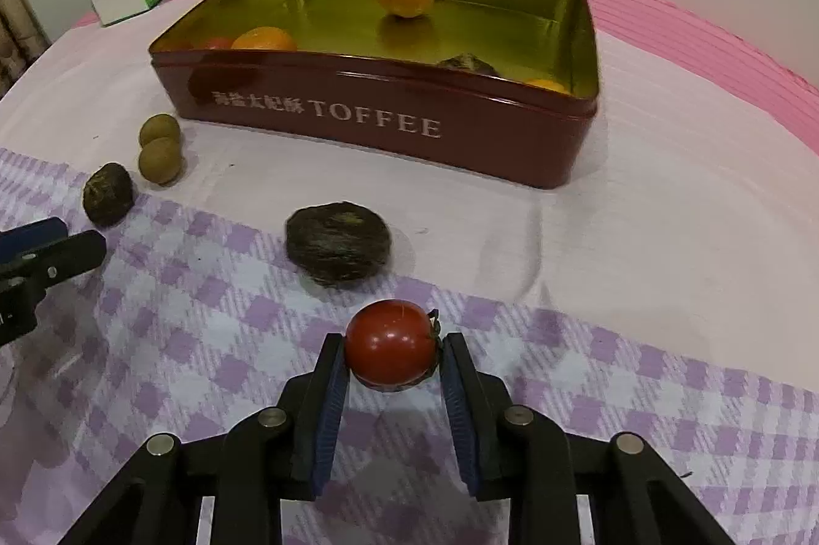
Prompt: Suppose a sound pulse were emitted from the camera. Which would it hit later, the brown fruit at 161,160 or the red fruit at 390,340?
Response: The brown fruit

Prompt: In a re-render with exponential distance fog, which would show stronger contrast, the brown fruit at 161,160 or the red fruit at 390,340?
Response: The red fruit

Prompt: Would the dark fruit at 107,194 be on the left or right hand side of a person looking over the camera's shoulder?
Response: Left

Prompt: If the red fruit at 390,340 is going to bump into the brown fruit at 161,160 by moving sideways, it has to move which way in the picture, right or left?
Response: Left

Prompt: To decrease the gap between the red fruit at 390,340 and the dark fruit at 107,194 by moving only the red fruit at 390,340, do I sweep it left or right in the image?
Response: Left

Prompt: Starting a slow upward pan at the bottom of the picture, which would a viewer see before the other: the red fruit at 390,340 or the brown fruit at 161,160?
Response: The red fruit

